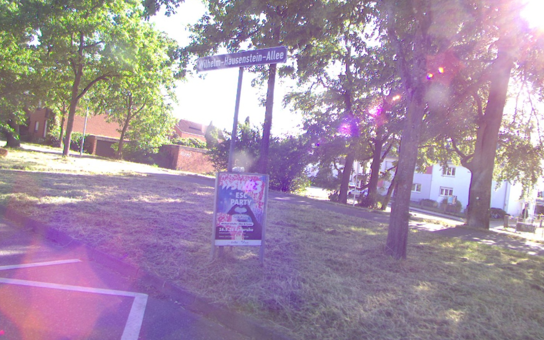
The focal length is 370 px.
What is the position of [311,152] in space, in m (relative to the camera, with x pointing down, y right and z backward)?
(-1.38, 3.16, -29.80)

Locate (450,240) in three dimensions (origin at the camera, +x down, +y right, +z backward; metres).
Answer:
(1.89, 4.96, -10.26)

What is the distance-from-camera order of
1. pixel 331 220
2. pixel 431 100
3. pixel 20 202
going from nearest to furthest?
pixel 431 100 → pixel 20 202 → pixel 331 220

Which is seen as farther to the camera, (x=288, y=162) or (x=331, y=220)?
(x=288, y=162)

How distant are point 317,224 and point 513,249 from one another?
18.7ft

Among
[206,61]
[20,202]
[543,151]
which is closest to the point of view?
[206,61]

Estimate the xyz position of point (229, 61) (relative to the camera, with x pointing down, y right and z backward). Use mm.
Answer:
(-1341, -543, -4798)

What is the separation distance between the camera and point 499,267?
725 centimetres

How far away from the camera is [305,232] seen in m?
7.84

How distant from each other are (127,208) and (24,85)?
59.2 feet

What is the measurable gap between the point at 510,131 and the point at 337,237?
14.0 meters

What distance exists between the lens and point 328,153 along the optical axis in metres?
23.0

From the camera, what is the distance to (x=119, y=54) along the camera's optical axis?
17.5m

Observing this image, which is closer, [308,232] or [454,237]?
[308,232]

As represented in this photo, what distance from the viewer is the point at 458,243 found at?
32.7ft

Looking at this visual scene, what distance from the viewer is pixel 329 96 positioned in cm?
2438

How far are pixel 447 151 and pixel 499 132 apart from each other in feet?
26.5

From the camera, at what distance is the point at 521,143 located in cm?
1831

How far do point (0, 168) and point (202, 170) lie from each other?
69.6 ft

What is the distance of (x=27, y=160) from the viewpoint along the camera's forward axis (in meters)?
17.5

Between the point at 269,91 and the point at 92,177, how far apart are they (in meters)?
7.63

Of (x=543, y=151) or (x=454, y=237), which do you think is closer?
(x=454, y=237)

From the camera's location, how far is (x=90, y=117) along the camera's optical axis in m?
38.7
